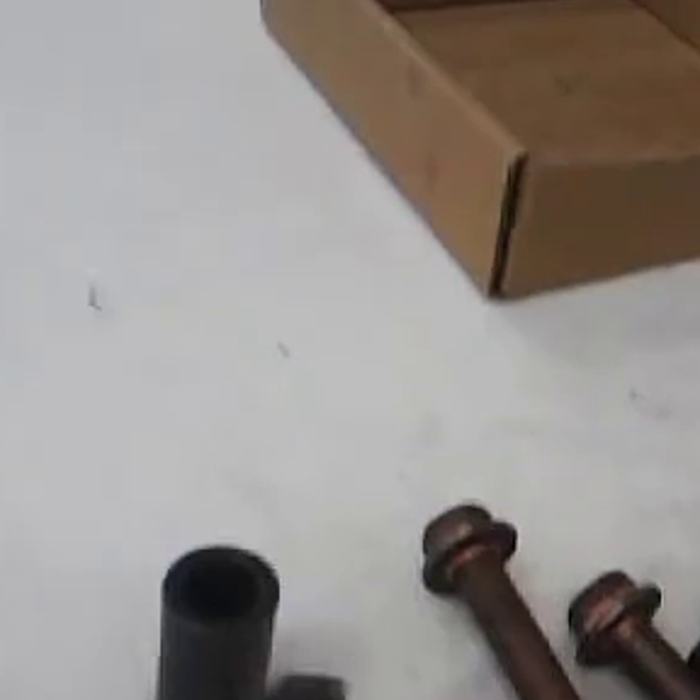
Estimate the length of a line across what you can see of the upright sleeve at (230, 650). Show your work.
Actual span ≈ 1.6 cm
Opposite edges: (160, 647), (269, 653)
Span in pixels = √((269 − 160)² + (653 − 647)²) = 109 px
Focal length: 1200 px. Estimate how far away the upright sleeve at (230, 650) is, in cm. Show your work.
Depth = focal length × actual span / span in pixels = 1200 × 1.6 / 109 = 17.6 cm
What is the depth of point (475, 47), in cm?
39.7
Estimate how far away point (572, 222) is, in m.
0.295
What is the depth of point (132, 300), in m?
0.274
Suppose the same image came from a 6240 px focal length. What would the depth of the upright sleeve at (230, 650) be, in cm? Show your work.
Depth = focal length × actual span / span in pixels = 6240 × 1.6 / 109 = 91.6 cm
